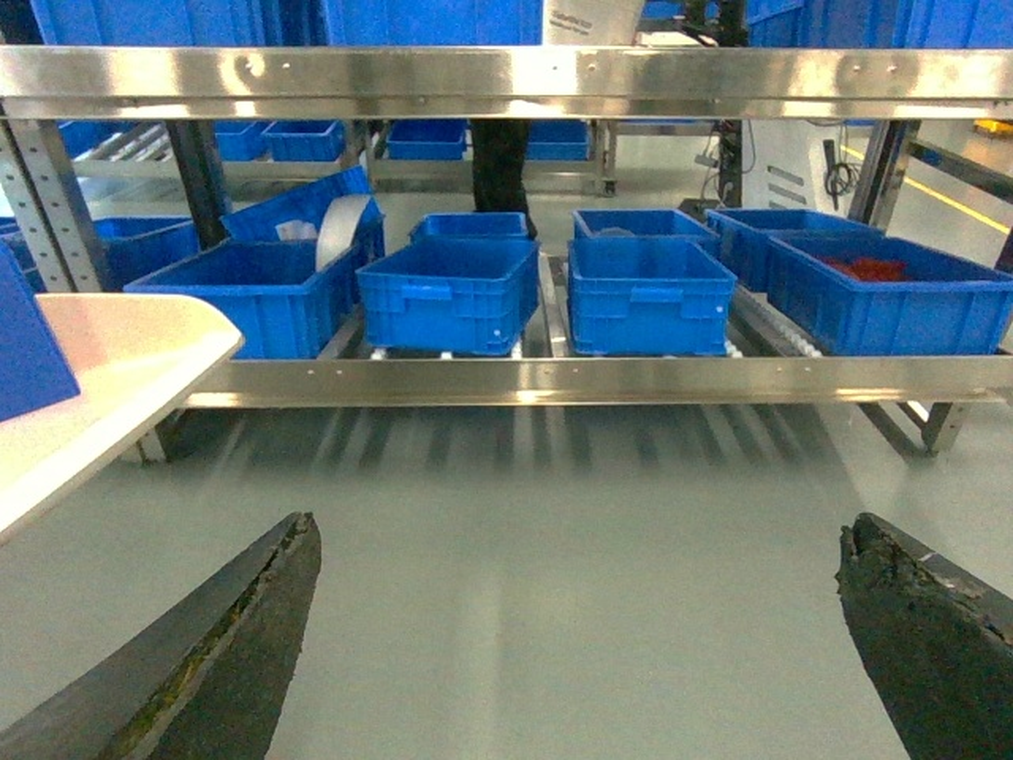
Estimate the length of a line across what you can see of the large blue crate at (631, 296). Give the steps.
True size ≈ 32.5 cm
Edges: (570, 296), (732, 296)
Size in the image = 732 − 570 = 162 px
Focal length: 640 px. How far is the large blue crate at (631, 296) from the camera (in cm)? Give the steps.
Depth = focal length × true size ÷ size in the image = 640 × 32.5 ÷ 162 = 128.4 cm
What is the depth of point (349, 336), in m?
1.40
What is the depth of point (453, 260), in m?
1.71
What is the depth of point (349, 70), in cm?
98.7
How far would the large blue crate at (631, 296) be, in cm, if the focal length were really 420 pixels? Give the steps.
Depth = focal length × true size ÷ size in the image = 420 × 32.5 ÷ 162 = 84.3 cm
